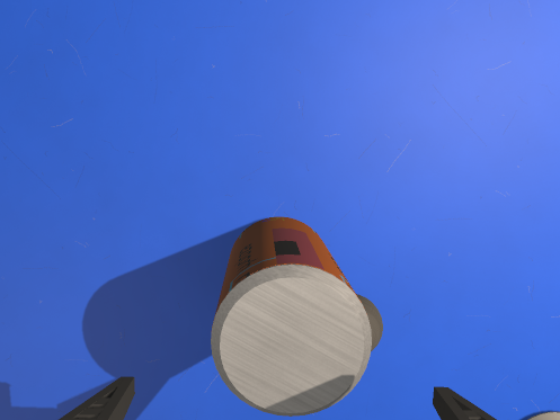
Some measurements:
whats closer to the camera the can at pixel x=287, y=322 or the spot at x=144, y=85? Should be the can at pixel x=287, y=322.
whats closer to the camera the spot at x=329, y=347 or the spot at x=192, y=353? Should be the spot at x=329, y=347.
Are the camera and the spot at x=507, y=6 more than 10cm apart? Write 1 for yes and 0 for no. 1
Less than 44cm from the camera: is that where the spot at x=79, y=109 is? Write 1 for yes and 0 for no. 1
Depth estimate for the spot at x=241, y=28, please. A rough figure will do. Depth: 28cm.
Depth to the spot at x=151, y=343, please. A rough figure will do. The camera is 31cm from the spot at x=151, y=343.
